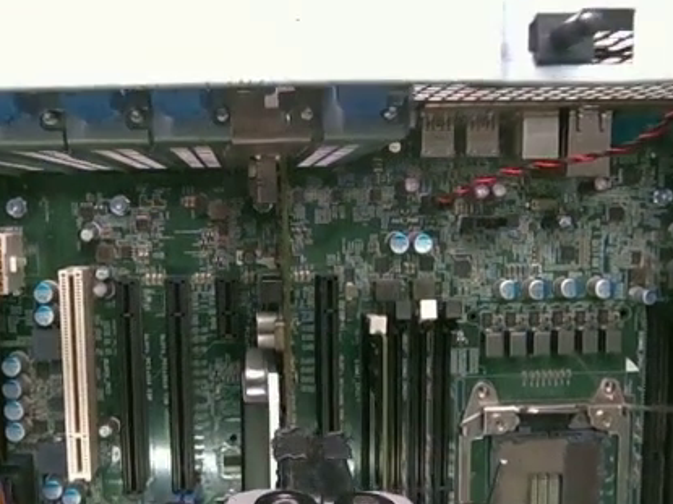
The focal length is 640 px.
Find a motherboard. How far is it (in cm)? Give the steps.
Location: (208, 326)
Edges: (0, 327), (645, 331)
Span in pixels = √((645 − 0)² + (331 − 327)²) = 645 px
Physical span ≈ 27.4 cm
Depth = focal length × physical span ÷ span in pixels = 640 × 27.4 ÷ 645 = 27.2 cm
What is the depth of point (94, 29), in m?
0.110
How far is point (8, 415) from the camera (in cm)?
25.7
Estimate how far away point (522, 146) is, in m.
0.238
